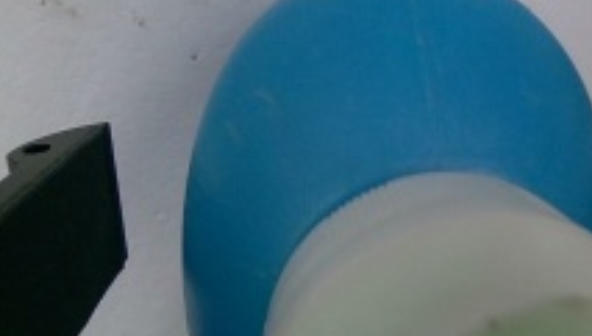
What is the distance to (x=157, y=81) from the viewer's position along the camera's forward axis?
0.224 meters

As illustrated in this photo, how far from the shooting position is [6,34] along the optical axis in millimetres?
220

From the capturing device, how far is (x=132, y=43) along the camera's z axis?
221 mm

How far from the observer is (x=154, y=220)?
237mm

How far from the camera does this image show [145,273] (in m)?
0.242

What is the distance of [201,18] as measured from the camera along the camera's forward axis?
219mm

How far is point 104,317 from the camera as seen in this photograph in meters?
0.245

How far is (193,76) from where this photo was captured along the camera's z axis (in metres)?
0.224

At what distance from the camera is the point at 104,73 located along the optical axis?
0.223m
